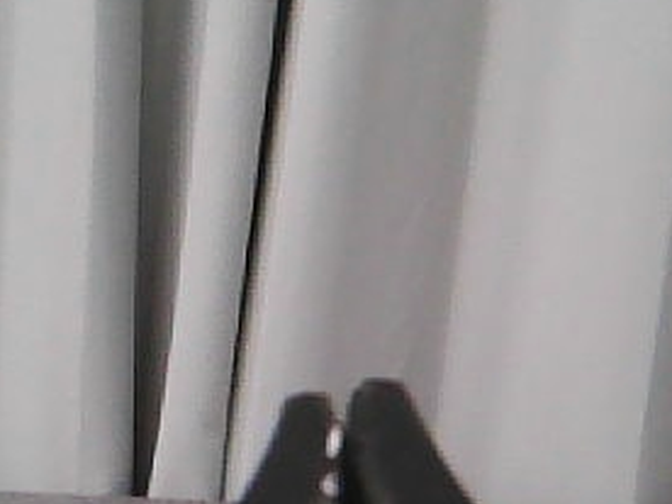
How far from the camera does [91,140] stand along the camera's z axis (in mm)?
650

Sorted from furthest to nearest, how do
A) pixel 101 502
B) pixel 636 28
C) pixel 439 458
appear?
1. pixel 101 502
2. pixel 636 28
3. pixel 439 458

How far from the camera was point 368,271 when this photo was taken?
0.690 m

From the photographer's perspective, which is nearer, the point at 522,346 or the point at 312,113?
the point at 312,113

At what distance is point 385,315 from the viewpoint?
705 mm

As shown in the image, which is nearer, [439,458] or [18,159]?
[439,458]

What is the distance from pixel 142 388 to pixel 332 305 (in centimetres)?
12.4

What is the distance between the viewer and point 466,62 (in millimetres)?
684

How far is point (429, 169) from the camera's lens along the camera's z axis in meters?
0.697

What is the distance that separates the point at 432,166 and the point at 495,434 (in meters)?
0.164

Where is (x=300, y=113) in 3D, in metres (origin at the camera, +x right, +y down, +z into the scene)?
(-0.019, -0.076, 0.649)

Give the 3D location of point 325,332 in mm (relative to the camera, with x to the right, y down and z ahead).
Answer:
(-6, 45, 683)

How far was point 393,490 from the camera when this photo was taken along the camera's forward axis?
0.093m

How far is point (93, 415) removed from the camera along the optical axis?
688mm

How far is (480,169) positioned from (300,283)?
4.99 inches

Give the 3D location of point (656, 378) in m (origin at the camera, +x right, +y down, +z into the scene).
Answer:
(0.181, 0.071, 0.687)

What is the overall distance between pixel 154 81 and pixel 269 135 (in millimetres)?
73

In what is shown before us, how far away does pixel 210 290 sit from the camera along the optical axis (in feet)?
2.204

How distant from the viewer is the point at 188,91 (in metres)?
0.661

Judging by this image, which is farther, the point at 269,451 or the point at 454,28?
the point at 454,28

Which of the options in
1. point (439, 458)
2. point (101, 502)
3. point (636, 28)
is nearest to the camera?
point (439, 458)

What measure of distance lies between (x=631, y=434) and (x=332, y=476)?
0.625 m

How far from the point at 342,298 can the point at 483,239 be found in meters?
0.092
